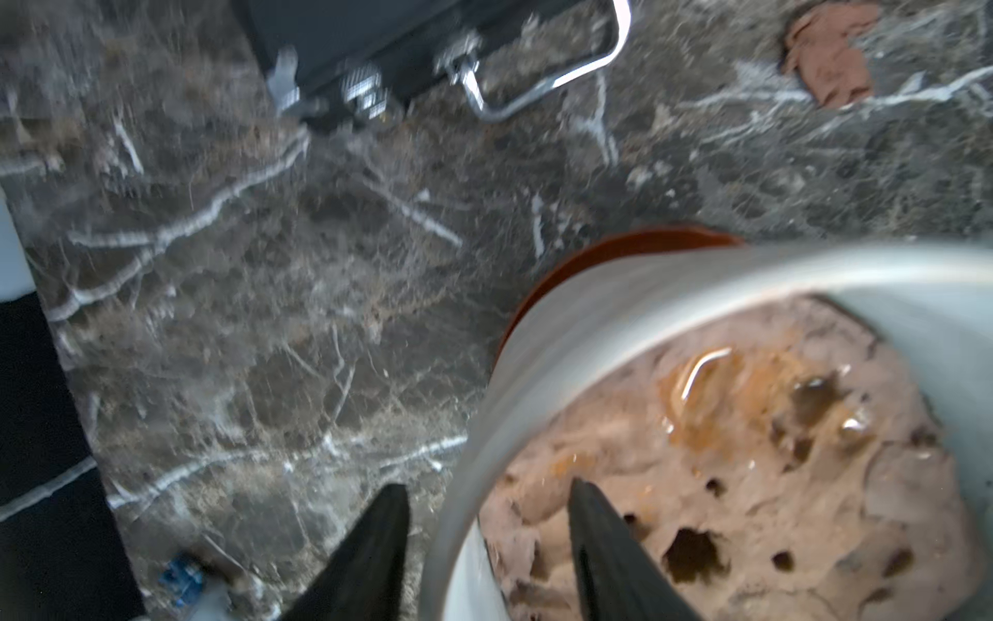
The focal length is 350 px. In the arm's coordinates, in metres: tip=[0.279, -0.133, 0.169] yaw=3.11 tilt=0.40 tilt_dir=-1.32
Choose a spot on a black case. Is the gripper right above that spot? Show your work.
Black case: pixel (339, 35)
Going straight down, the gripper lands at: (513, 357)
Error right in the image ≈ -0.087 m
Error up in the image ≈ 0.171 m
Image right, in the arm's axes = (cos(yaw), sin(yaw)) = (cos(3.11), sin(3.11)) = (-1.000, 0.032)
Image up, in the arm's axes = (-sin(yaw), cos(yaw)) = (-0.032, -1.000)
Move = error right · image right + error up · image up = -0.087 · (-1.000, 0.032) + 0.171 · (-0.032, -1.000) = (0.082, -0.174) m
Goal = tip + move = (0.279, -0.133) + (0.082, -0.174) = (0.361, -0.307) m
Length of the move = √(0.082² + (-0.174)²) = 0.192 m
Lined up (within 0.02 m)? 0.192 ≥ 0.02, so no
